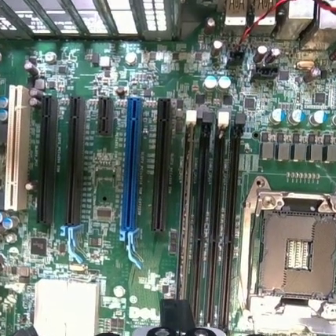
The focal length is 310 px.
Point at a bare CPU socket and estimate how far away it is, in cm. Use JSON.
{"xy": [299, 251], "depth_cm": 20.9}
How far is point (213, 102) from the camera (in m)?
0.213
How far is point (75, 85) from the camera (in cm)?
22.2
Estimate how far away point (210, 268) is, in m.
0.214
